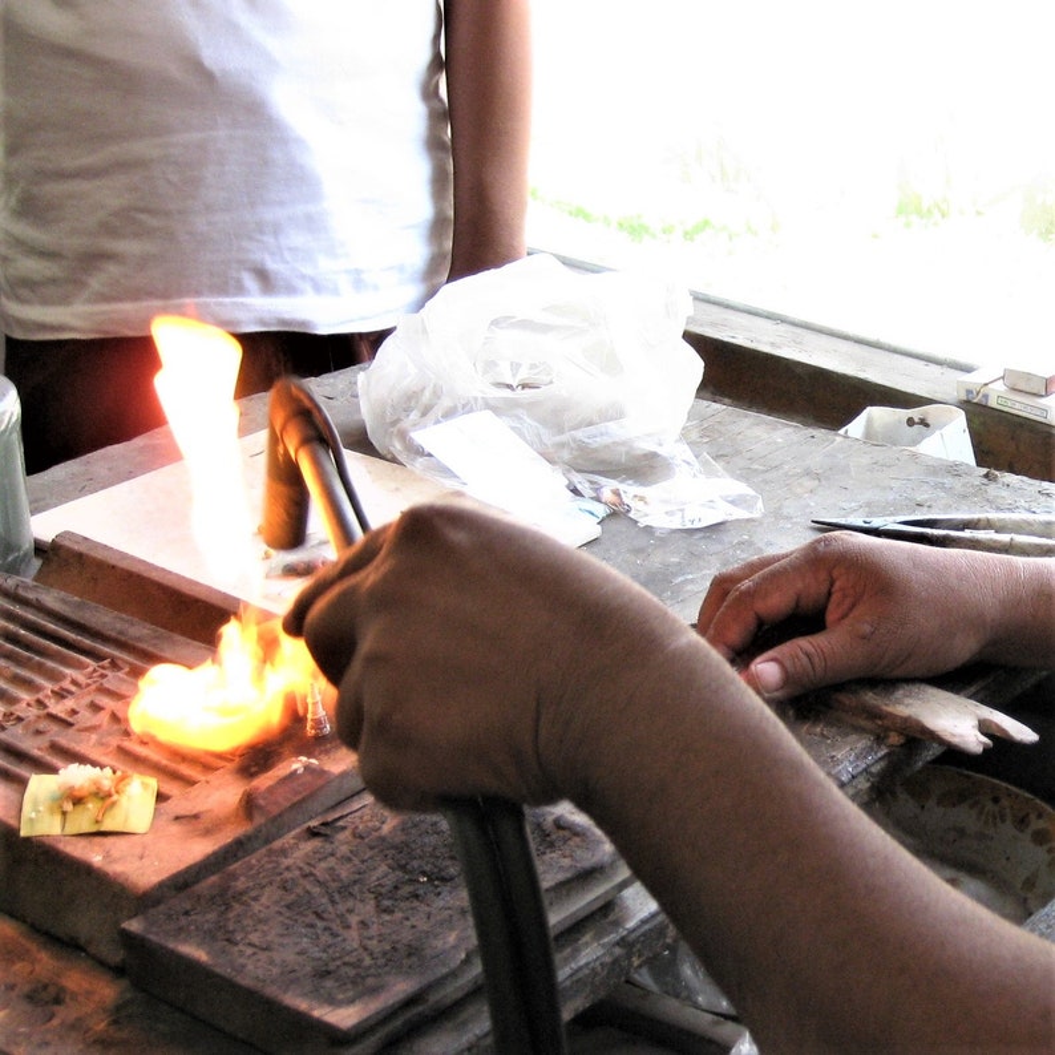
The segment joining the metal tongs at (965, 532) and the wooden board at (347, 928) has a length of 16.1 inches.
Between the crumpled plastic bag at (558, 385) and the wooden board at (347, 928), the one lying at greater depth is the crumpled plastic bag.
